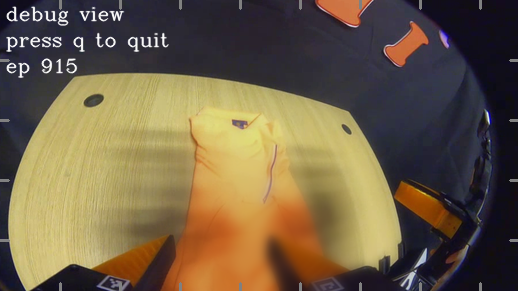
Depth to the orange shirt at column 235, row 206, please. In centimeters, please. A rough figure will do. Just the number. 28
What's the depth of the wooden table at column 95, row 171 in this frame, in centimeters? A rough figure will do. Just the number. 22
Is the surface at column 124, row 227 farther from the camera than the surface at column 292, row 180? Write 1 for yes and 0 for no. 0
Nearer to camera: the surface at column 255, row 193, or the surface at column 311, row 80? surface at column 255, row 193
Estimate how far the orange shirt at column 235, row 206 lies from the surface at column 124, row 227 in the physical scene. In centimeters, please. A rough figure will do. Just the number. 18
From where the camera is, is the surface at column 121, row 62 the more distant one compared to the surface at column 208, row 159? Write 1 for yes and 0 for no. 1
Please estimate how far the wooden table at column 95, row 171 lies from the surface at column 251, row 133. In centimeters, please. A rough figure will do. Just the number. 34
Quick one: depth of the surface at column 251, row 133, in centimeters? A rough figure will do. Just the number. 42
